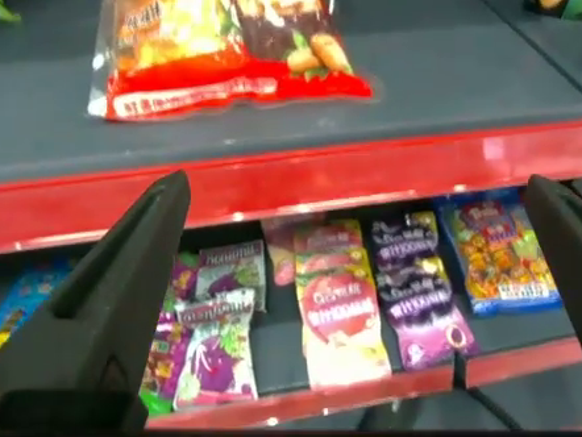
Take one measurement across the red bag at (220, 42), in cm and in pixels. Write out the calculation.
True size ≈ 16.5 cm
Opposite edges: (98, 42), (341, 42)
Size in pixels = 341 - 98 = 243 px
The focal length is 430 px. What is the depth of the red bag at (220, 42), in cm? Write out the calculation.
Distance from the camera = focal length * true size / size in pixels = 430 * 16.5 / 243 = 29.2 cm
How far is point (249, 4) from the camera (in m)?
0.270
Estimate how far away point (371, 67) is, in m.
0.330
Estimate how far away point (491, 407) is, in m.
0.944
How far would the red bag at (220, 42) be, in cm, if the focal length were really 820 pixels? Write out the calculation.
Distance from the camera = focal length * true size / size in pixels = 820 * 16.5 / 243 = 55.7 cm
